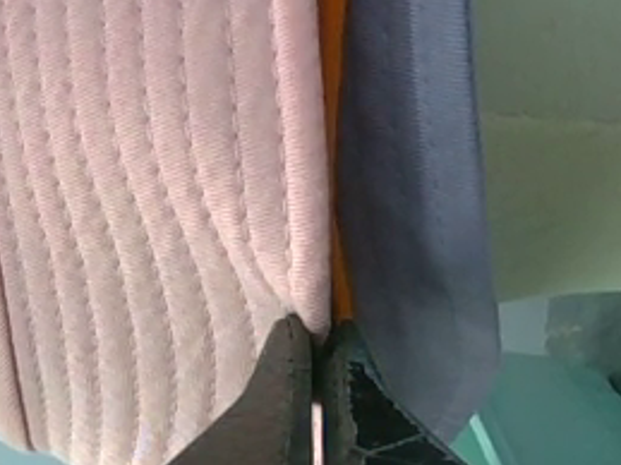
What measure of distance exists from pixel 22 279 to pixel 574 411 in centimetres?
54.8

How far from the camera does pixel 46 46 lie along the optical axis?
0.505ft

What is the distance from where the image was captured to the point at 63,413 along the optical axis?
178mm

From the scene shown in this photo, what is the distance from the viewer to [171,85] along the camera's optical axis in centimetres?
14.9

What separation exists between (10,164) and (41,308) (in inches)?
1.05

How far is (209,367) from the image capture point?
0.163 m

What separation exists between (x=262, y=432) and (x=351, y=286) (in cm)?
6.4

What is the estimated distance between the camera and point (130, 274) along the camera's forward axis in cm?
16.1

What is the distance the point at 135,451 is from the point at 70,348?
0.023m

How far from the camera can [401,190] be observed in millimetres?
150

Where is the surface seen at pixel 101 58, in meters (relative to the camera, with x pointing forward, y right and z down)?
(0.152, -0.034, -0.028)

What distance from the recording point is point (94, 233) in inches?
6.34

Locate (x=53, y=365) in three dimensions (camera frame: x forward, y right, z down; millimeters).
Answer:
(173, -47, 25)

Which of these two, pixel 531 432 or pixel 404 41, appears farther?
pixel 531 432

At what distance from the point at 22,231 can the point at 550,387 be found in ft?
1.849

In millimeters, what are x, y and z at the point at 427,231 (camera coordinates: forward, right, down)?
(150, 19, 0)

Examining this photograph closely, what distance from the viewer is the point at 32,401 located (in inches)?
7.00

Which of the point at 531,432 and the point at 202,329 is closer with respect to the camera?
the point at 202,329

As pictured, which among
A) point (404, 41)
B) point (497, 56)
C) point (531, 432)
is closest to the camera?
point (404, 41)

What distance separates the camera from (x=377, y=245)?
15.7 cm

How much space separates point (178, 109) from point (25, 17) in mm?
31

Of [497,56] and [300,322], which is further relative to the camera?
[497,56]

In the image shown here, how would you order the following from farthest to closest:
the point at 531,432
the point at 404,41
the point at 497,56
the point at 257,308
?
1. the point at 531,432
2. the point at 497,56
3. the point at 257,308
4. the point at 404,41
